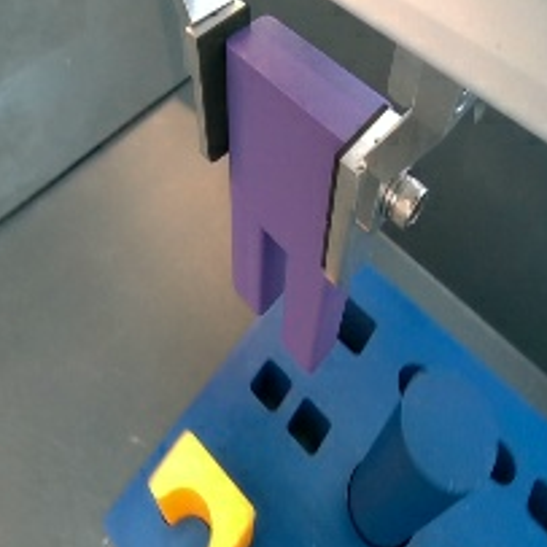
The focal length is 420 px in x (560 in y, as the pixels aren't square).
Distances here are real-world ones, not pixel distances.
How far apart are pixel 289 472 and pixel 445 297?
20.9 cm

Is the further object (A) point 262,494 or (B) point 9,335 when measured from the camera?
(B) point 9,335

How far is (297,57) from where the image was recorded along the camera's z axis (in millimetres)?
131

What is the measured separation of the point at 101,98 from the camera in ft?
1.44

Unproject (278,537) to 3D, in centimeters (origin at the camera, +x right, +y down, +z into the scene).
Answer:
(0.3, 11.7, 24.7)

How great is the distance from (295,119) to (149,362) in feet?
0.85

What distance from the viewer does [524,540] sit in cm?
25.5

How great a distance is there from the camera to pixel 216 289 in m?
0.38

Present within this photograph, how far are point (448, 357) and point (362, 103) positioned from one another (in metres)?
0.23

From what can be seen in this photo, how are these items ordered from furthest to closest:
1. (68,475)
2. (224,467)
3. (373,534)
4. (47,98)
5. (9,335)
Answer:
(47,98) → (9,335) → (68,475) → (224,467) → (373,534)

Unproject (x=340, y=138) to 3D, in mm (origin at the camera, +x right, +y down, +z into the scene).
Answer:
(18, -27, 114)

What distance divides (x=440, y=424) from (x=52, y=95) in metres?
0.41

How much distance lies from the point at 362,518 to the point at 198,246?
232 millimetres

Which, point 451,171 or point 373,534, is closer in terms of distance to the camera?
point 373,534

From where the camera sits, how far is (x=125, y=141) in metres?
0.45

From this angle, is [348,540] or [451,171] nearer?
[348,540]

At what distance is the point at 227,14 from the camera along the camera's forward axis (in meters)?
0.13

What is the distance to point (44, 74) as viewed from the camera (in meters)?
0.41

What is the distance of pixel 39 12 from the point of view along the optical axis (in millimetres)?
405

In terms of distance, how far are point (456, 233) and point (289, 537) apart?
24.1 cm

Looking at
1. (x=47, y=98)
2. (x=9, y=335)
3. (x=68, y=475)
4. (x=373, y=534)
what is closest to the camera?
(x=373, y=534)

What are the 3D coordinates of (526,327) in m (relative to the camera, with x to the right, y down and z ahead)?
(0.213, 0.034, 0.357)

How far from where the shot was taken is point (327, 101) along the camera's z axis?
12.2 centimetres
